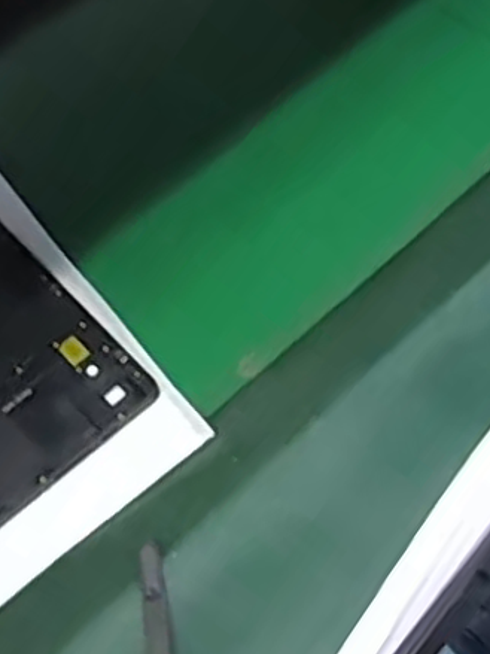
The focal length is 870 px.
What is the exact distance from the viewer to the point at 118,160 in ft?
2.495

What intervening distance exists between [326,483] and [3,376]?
183 mm

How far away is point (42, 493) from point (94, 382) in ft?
0.206

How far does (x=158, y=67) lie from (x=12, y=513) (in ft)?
1.590

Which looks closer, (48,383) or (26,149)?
(48,383)

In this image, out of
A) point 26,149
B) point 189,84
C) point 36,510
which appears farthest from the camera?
point 189,84

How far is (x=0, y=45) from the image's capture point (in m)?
0.729

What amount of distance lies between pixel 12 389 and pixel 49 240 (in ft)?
0.300

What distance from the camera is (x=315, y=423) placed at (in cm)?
40.9

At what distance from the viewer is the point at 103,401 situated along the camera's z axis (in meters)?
0.453

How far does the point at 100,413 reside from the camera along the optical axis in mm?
450

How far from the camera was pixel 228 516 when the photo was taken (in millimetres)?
397

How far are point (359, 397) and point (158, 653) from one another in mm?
146

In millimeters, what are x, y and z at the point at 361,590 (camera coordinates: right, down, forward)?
(52, 119, 379)

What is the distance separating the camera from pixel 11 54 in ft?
2.398

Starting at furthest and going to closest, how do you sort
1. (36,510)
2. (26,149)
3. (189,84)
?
(189,84) > (26,149) > (36,510)

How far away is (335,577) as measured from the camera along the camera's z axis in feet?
1.250

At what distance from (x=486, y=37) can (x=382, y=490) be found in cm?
31.0

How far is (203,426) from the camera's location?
16.67 inches

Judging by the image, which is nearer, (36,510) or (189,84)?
(36,510)

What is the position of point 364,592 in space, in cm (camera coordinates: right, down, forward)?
(5.3, 12.0, 37.9)

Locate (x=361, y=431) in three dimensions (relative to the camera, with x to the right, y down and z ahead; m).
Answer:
(0.055, 0.049, 0.402)
